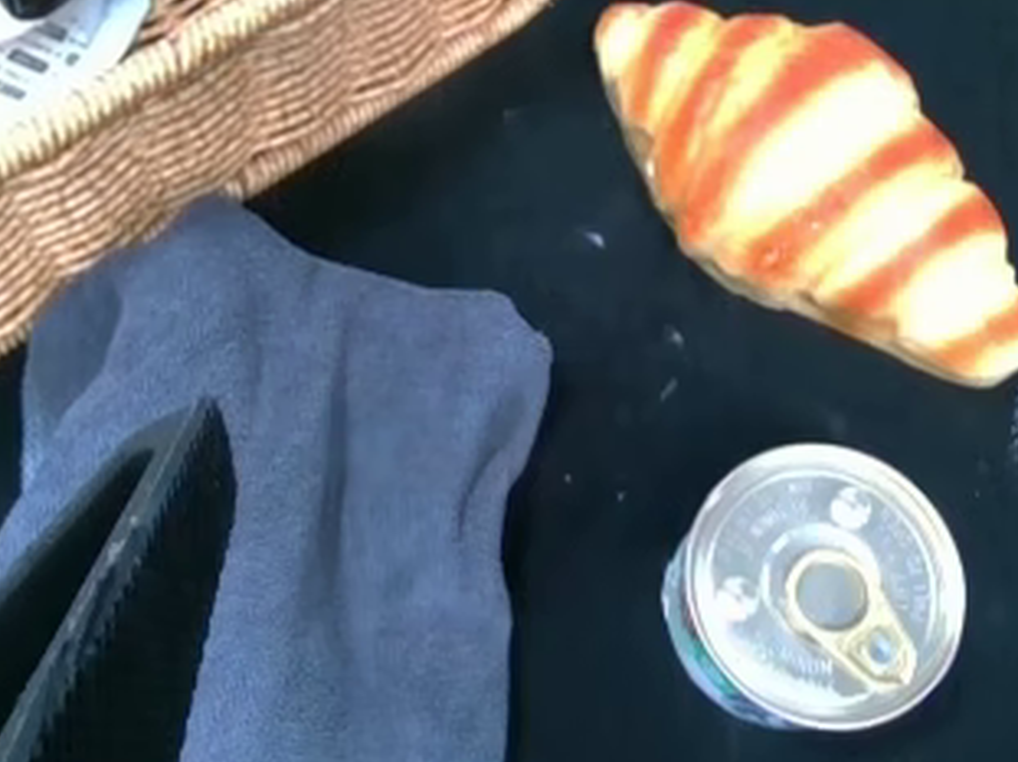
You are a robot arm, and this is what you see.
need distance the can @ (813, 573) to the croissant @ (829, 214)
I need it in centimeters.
Around 9.8cm.
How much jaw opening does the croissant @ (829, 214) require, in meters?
Around 0.071m.
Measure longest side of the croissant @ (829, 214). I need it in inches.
Around 4.8in.
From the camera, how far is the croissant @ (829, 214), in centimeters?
Around 27.8cm.
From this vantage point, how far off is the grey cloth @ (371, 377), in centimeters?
Around 26.9cm.
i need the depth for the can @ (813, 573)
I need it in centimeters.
Around 24.6cm.
